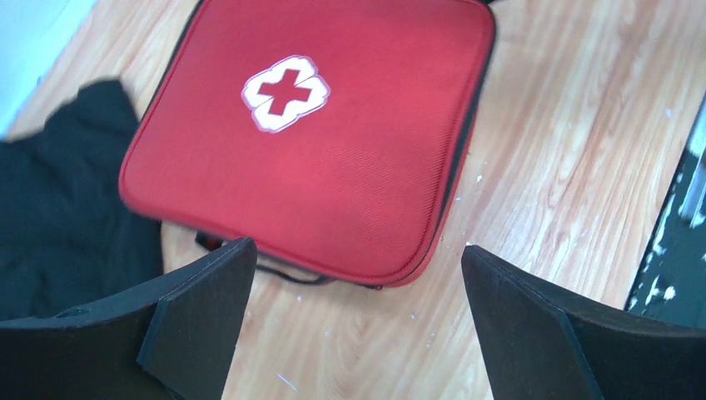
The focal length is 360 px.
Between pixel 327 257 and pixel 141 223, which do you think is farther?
pixel 141 223

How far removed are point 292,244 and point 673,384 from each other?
0.203 m

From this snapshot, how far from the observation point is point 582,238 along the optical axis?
0.947 ft

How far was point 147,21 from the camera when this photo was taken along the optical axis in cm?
46.5

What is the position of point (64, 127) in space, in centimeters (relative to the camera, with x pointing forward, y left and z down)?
(41.8, 34.7, -9.0)

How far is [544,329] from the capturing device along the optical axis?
0.272 feet

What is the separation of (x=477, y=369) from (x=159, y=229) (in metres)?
0.333

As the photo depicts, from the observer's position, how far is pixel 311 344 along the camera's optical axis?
0.313 meters

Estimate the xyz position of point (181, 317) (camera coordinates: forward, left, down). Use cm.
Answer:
(8.9, 4.4, 2.8)

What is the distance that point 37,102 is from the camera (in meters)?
0.470

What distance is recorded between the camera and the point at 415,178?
228 mm

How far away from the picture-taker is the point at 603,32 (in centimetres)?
32.9

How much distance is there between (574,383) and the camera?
71 millimetres

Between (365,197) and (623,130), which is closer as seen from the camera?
(365,197)

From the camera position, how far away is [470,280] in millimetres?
137

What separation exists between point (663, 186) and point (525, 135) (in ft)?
0.367

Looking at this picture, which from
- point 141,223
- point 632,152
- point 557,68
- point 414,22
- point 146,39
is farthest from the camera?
point 146,39

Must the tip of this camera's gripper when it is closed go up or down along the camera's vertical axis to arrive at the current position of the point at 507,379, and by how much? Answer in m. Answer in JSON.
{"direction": "down", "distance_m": 0.032}

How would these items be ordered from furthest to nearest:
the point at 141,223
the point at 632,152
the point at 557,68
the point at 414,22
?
the point at 141,223, the point at 557,68, the point at 632,152, the point at 414,22

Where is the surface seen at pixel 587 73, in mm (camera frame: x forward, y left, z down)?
(323, -207, -118)

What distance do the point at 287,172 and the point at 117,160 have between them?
0.260 m

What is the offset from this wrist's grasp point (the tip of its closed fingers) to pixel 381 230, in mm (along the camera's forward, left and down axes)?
(77, -15, -2)

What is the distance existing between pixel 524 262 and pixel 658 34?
0.240m

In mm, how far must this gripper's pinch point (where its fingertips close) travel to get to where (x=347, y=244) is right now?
79

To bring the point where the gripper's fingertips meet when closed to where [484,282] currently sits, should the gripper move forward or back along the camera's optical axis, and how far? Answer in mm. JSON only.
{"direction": "back", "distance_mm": 27}

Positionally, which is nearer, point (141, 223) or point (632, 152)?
point (632, 152)

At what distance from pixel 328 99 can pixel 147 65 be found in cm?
32.4
